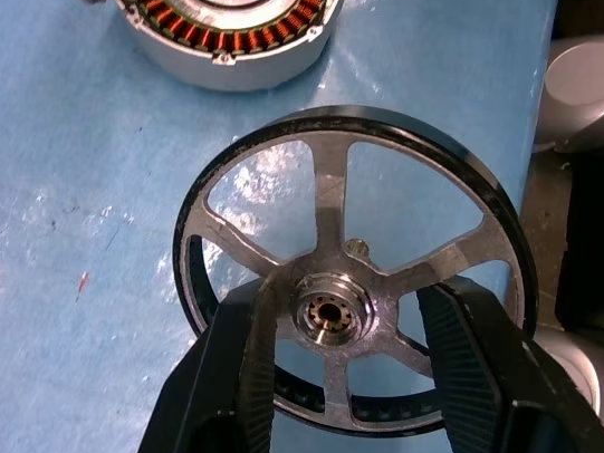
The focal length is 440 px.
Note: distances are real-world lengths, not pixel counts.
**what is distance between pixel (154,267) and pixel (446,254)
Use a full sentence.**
Measured point to point, pixel (154,267) and pixel (446,254) are 112 mm apart.

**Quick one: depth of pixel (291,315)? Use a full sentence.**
The camera depth at pixel (291,315) is 103 mm.

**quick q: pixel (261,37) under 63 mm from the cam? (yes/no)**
no

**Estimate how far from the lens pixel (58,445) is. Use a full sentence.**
In camera coordinates, pixel (58,445) has a depth of 153 mm.

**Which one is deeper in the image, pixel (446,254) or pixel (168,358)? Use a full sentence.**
Comparing how far pixel (168,358) and pixel (446,254) are from the camera, the farther is pixel (168,358).

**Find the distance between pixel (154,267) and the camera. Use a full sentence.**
Pixel (154,267) appears at a camera distance of 163 mm.

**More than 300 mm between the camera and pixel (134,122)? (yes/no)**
no

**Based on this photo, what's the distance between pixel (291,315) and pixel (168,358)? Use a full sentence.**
The segment joining pixel (291,315) and pixel (168,358) has a length of 78 mm.

